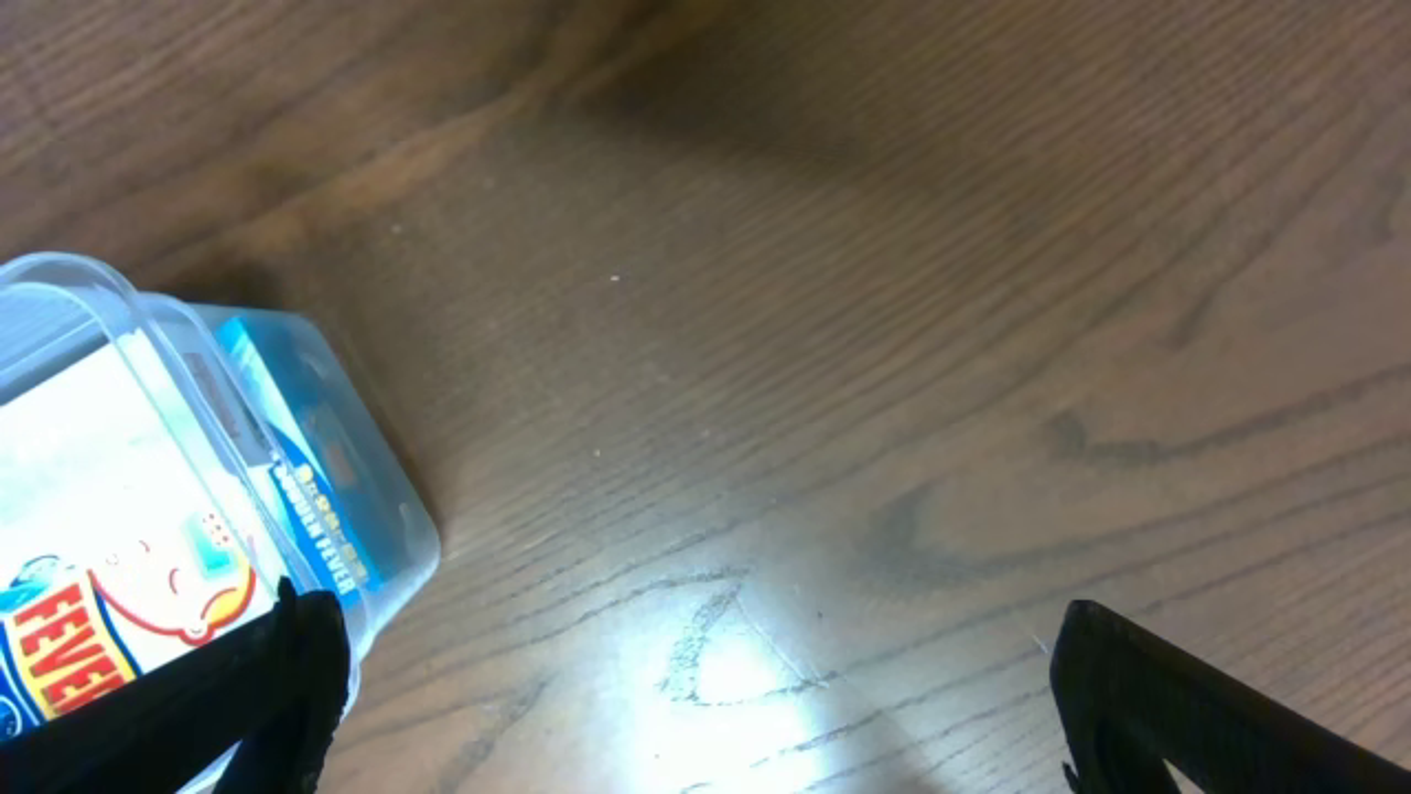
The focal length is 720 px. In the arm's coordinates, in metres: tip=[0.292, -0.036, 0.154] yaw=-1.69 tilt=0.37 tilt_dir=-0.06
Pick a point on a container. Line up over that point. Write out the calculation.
Container: pixel (203, 477)
Spot straight below the gripper: (711, 462)
Offset right in the picture: about -0.142 m
Offset up in the picture: about 0.005 m, ignoring height (the point only appears below the landing spot because of the viewpoint)
Picture right, in the arm's axes = (cos(yaw), sin(yaw)) = (cos(-1.69), sin(-1.69)) = (-0.119, -0.993)
Picture up, in the arm's axes = (-sin(yaw), cos(yaw)) = (0.993, -0.119)
Move = offset right * picture right + offset up * picture up = -0.142 * (-0.119, -0.993) + 0.005 * (0.993, -0.119) = (0.022, 0.140) m
Target = tip + move = (0.292, -0.036) + (0.022, 0.140) = (0.314, 0.104) m
Distance to move = sqrt(0.022^2 + 0.140^2) = 0.142 m
Already lined up (within 0.02 m)? 0.142 >= 0.02, so no
